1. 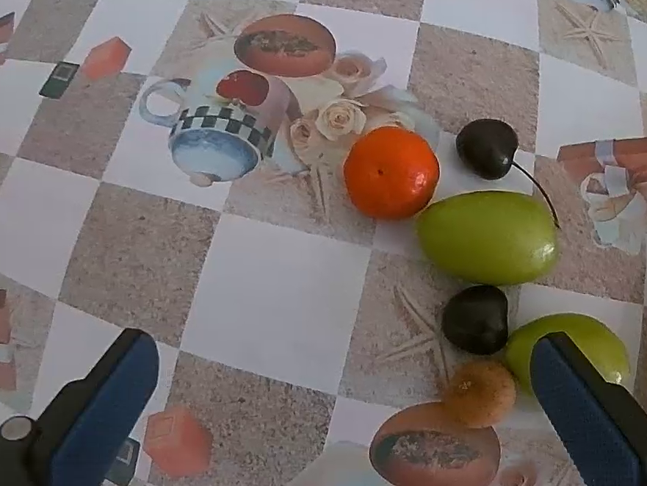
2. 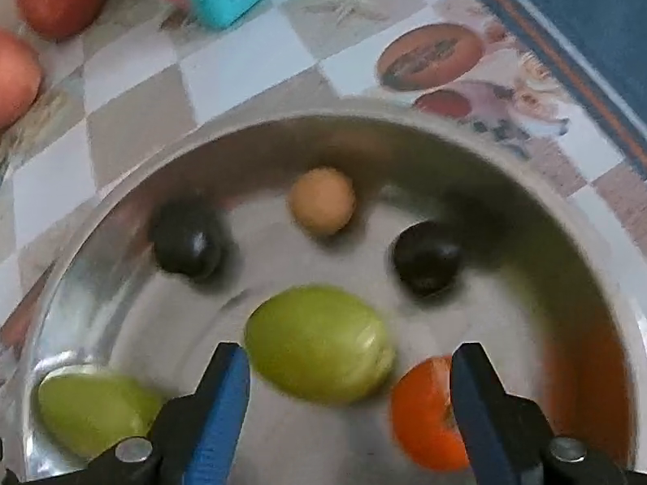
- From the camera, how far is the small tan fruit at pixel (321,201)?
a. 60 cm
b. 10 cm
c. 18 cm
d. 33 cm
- c. 18 cm
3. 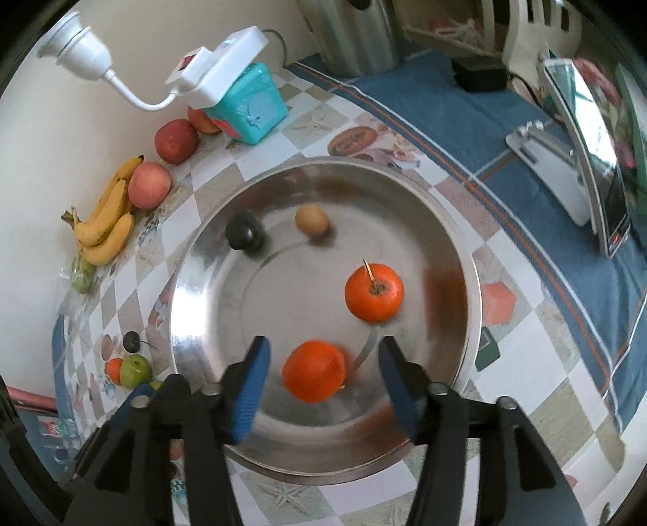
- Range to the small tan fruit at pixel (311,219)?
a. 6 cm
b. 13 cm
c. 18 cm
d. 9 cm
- c. 18 cm
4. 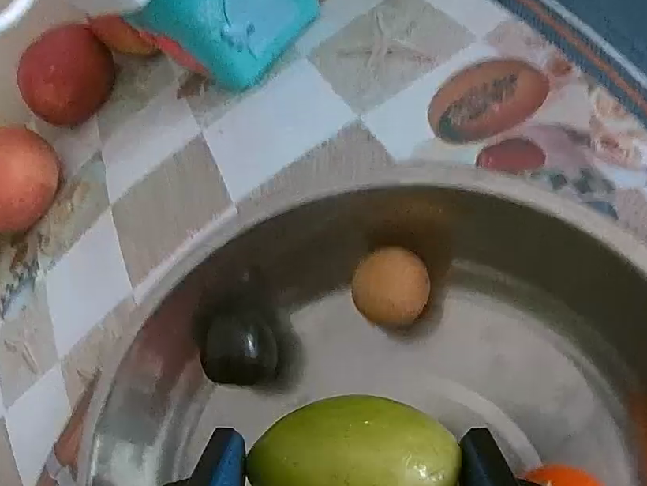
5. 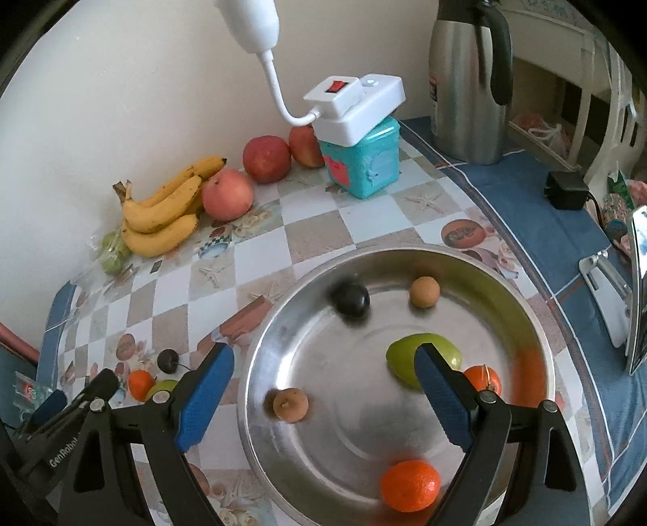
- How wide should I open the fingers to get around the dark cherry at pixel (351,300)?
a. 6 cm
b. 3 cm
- b. 3 cm
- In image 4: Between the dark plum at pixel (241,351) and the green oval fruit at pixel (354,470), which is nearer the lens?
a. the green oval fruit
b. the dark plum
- a. the green oval fruit
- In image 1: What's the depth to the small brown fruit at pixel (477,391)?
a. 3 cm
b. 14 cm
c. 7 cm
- b. 14 cm
